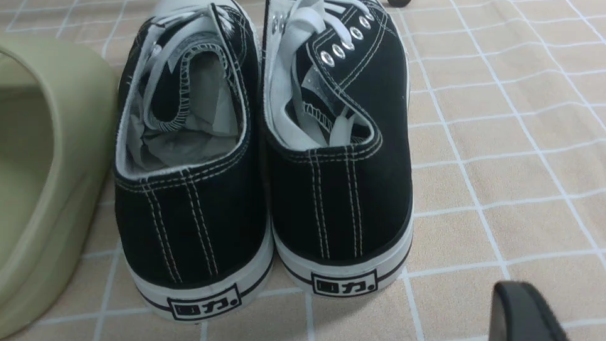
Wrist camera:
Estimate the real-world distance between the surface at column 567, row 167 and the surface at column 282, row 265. 18.4 cm
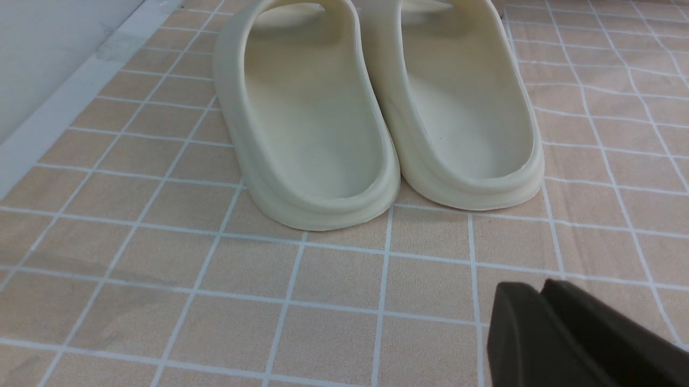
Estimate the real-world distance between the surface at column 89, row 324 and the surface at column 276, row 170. 12.0 cm
